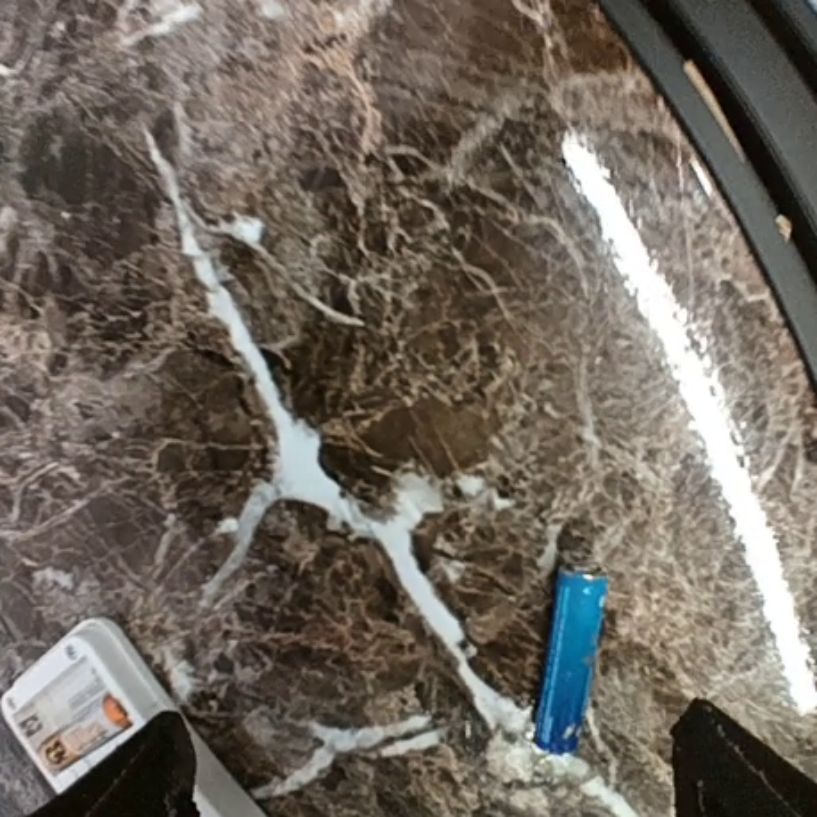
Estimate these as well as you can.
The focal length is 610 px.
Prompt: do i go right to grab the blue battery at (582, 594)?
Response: yes

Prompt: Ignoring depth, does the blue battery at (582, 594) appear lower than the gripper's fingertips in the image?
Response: No.

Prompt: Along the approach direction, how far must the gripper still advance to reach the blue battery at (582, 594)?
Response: Still 0.035 m.

